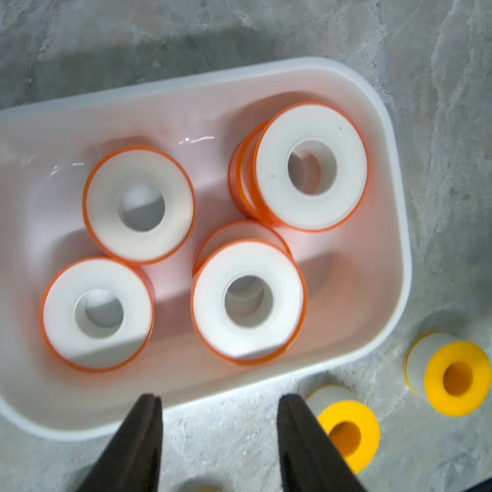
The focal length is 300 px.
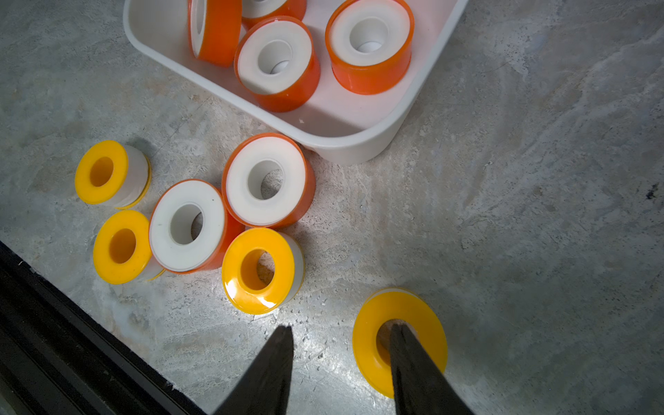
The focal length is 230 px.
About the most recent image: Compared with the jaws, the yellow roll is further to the left in the image.
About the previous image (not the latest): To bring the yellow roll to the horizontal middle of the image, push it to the left.
